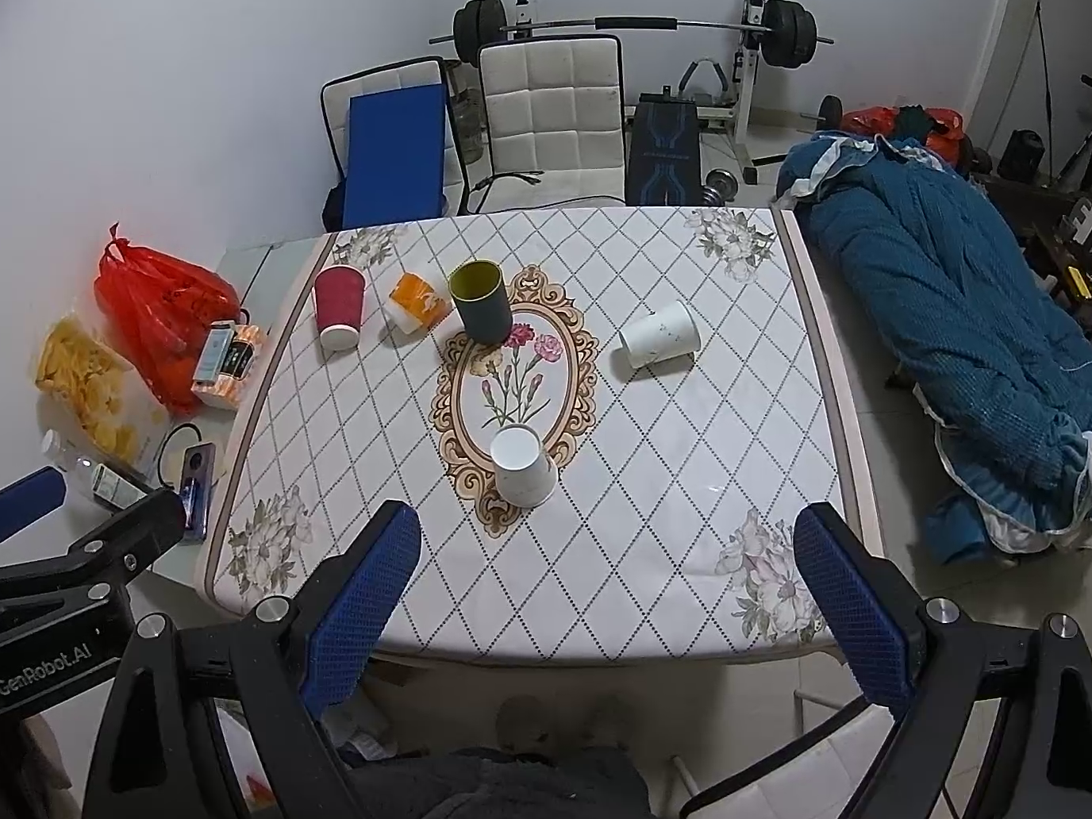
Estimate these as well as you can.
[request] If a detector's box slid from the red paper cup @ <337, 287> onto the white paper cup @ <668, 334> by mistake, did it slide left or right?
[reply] right
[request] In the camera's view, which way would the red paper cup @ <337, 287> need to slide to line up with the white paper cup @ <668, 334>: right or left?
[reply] right
